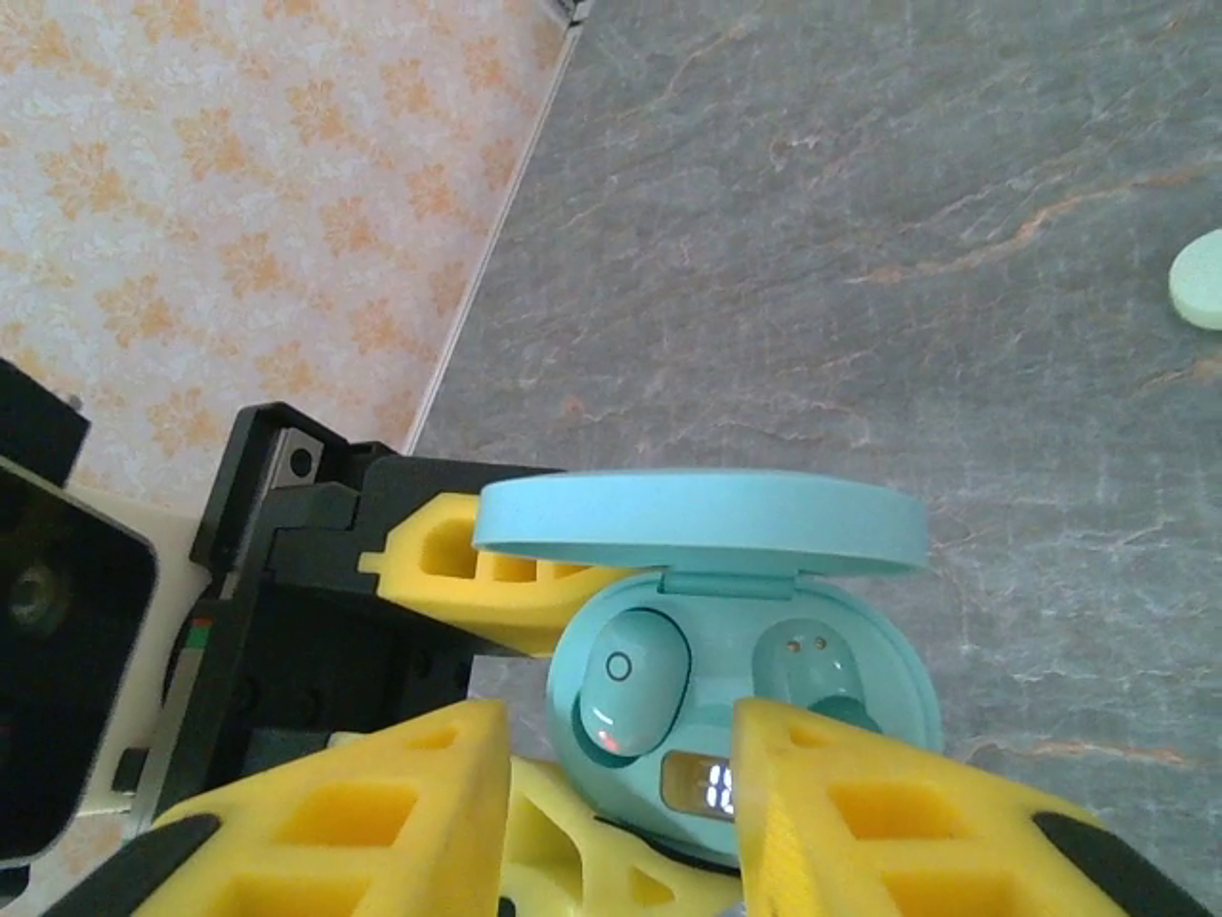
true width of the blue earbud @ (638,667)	0.015 m
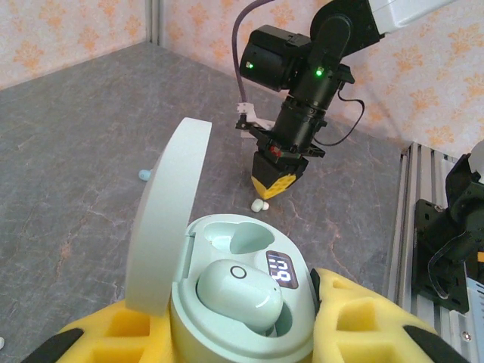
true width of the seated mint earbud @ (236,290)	0.013 m
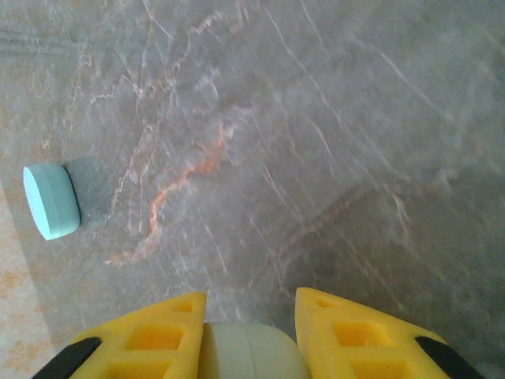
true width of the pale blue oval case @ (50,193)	0.038 m
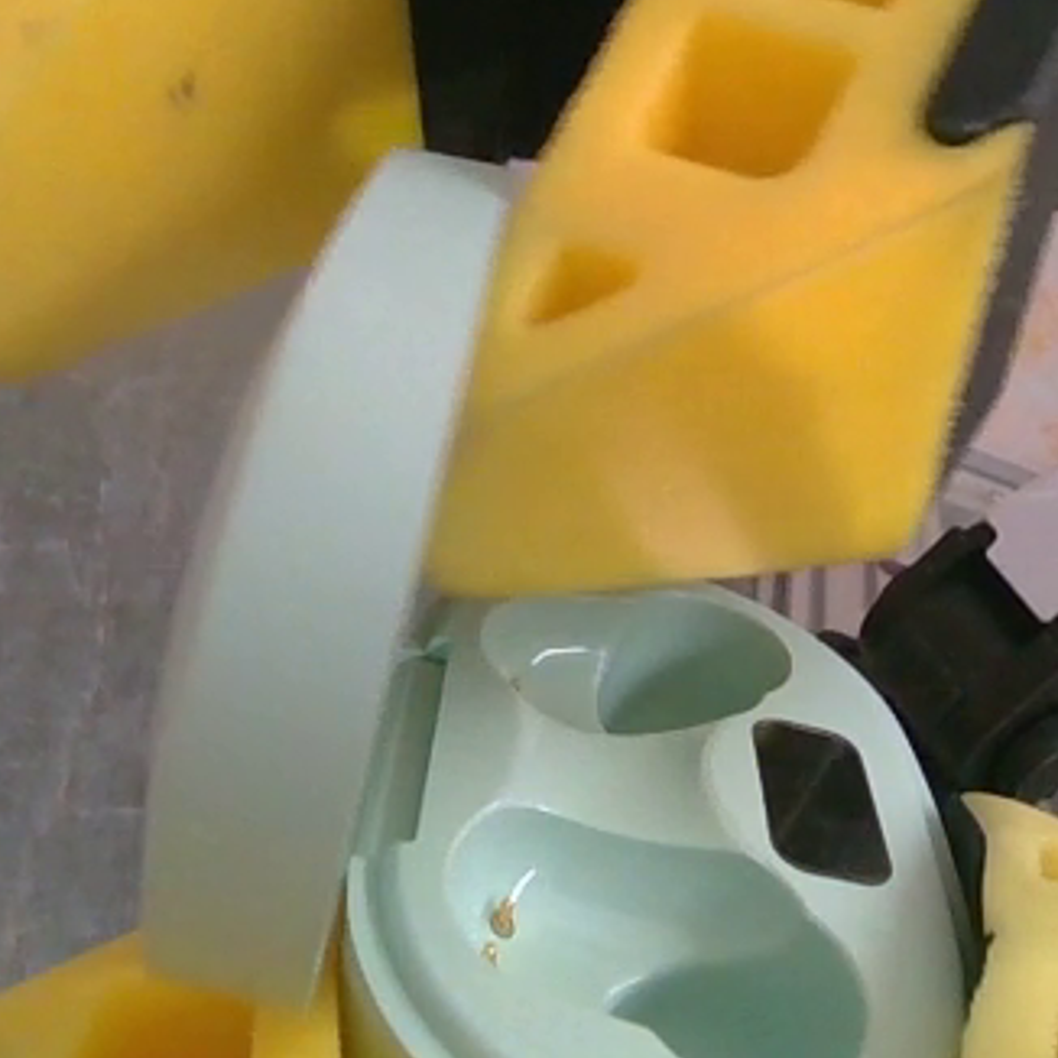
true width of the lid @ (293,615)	0.010 m
